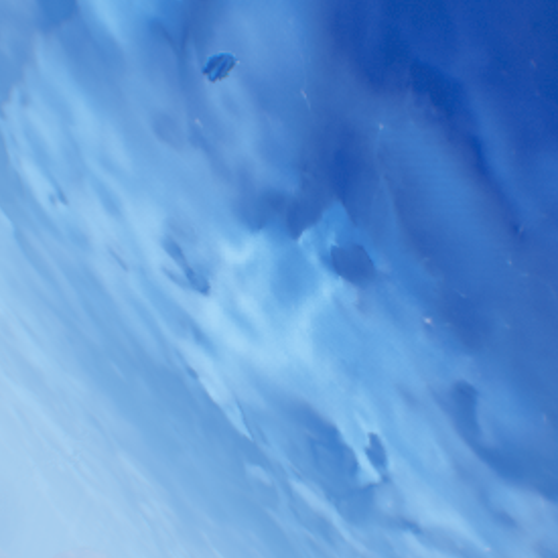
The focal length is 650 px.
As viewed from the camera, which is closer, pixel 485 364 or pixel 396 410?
pixel 485 364

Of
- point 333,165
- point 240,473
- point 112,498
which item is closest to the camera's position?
point 333,165

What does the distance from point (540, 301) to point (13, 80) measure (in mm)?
13270

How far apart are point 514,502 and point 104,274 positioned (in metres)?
12.8

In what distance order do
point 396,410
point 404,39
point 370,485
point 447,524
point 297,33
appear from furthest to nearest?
point 370,485 > point 447,524 > point 396,410 > point 297,33 > point 404,39

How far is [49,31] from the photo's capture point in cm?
1357

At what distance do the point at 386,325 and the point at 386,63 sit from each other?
15.8ft

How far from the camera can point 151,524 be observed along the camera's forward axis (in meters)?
36.4

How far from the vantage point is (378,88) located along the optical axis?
345 inches

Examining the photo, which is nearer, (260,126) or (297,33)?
(297,33)

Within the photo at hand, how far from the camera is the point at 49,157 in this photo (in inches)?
673

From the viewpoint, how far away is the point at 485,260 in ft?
30.2

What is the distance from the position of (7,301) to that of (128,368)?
9167 mm

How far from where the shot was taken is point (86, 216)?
58.1 ft

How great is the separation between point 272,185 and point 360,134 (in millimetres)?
2455

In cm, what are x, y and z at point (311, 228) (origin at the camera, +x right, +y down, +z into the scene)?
(59, -88, 1146)

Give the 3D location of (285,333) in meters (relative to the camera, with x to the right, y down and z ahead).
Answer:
(0.15, 1.22, 14.19)

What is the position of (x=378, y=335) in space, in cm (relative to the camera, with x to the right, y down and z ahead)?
(185, 106, 1193)

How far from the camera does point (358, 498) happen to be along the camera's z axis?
16.5 meters

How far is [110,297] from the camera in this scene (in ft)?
65.7

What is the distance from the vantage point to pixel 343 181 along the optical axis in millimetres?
10243

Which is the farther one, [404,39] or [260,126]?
[260,126]

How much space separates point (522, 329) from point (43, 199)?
14490 millimetres
